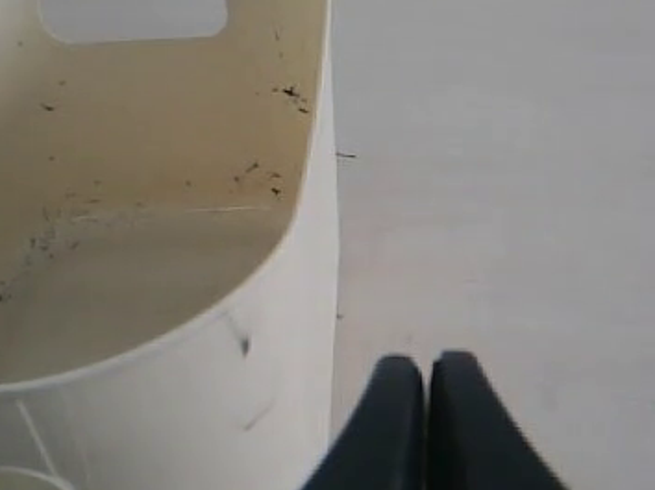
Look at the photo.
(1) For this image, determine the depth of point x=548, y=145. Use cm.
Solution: Around 46.4 centimeters
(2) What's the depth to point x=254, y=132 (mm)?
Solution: Around 425 millimeters
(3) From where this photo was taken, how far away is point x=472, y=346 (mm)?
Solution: Around 355 millimeters
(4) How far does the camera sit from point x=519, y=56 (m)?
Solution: Around 0.543 meters
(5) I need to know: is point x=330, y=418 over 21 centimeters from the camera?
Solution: Yes
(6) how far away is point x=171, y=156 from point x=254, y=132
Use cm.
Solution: Around 4.3 centimeters
